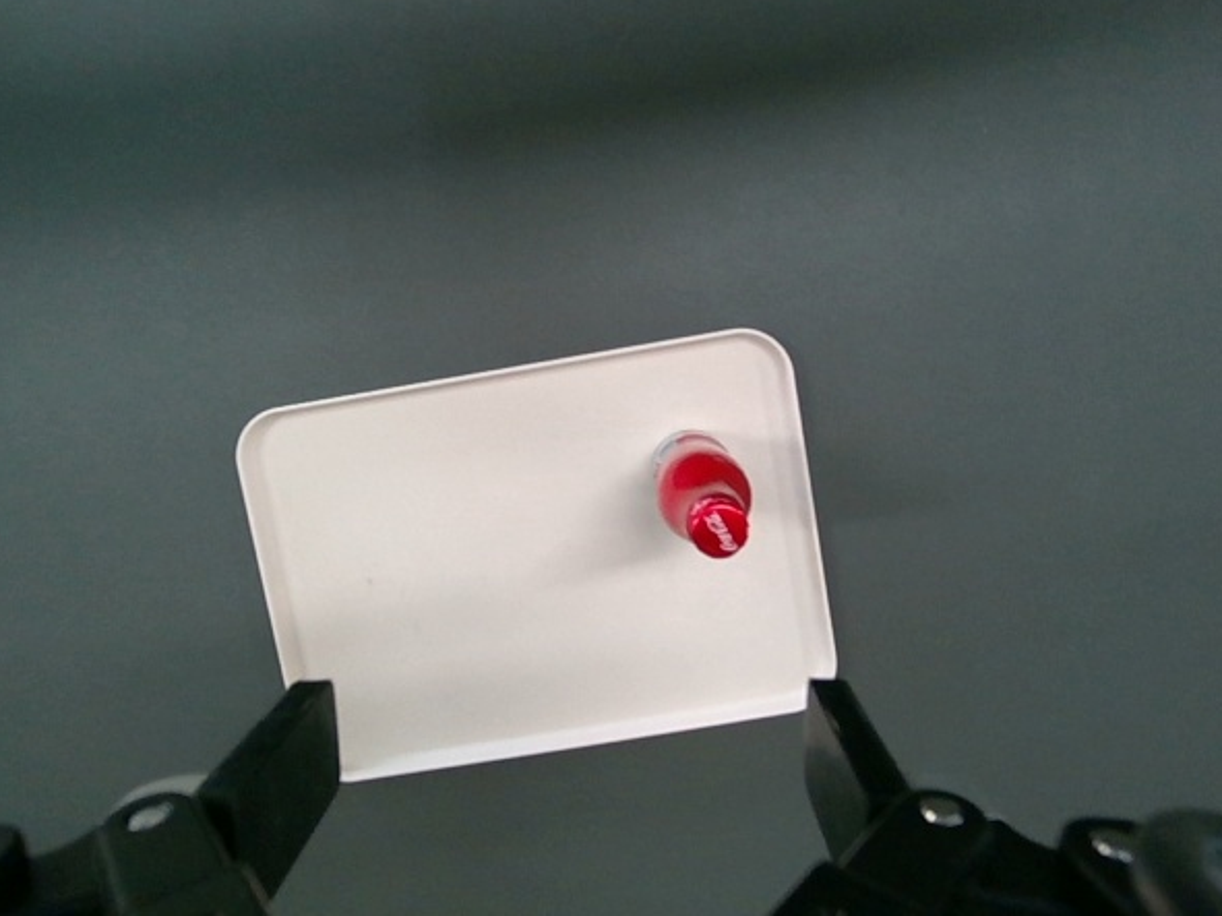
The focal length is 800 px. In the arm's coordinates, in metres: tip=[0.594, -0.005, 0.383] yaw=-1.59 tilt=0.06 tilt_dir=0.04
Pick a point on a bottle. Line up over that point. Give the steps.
Bottle: pixel (701, 501)
Spot straight below the gripper: (604, 458)
Gap right in the image ≈ 0.049 m
Gap up in the image ≈ -0.001 m
Image right, in the arm's axes = (cos(yaw), sin(yaw)) = (cos(-1.59), sin(-1.59)) = (-0.019, -1.000)
Image up, in the arm's axes = (-sin(yaw), cos(yaw)) = (1.000, -0.019)
Move = gap right × image right + gap up × image up = 0.049 × (-0.019, -1.000) + (-0.001) × (1.000, -0.019) = (-0.002, -0.049) m
New position = tip + move = (0.594, -0.005) + (-0.002, -0.049) = (0.592, -0.054) m
Length of the move = √((-0.002)² + (-0.049)²) = 0.049 m
Lined up to begin with (within 0.02 m)? 0.049 ≥ 0.02, so no
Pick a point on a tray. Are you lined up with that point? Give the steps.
Tray: pixel (462, 586)
Spot straight below the gripper: (604, 458)
Gap right in the image ≈ -0.100 m
Gap up in the image ≈ -0.087 m
Image right, in the arm's axes = (cos(yaw), sin(yaw)) = (cos(-1.59), sin(-1.59)) = (-0.019, -1.000)
Image up, in the arm's axes = (-sin(yaw), cos(yaw)) = (1.000, -0.019)
Move = gap right × image right + gap up × image up = -0.100 × (-0.019, -1.000) + (-0.087) × (1.000, -0.019) = (-0.085, 0.102) m
New position = tip + move = (0.594, -0.005) + (-0.085, 0.102) = (0.509, 0.097) m
Length of the move = √((-0.085)² + 0.102²) = 0.133 m
Lined up (within 0.02 m)? 0.133 ≥ 0.02, so no
